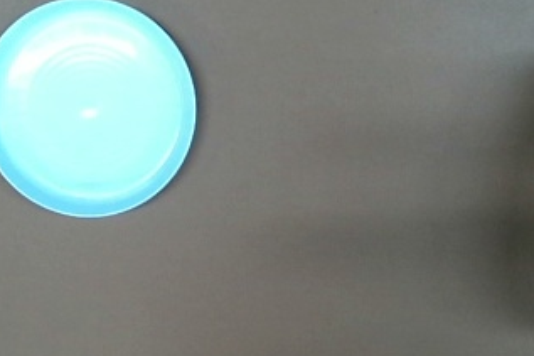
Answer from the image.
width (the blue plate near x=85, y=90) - 7 inches
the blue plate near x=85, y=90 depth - 22 inches
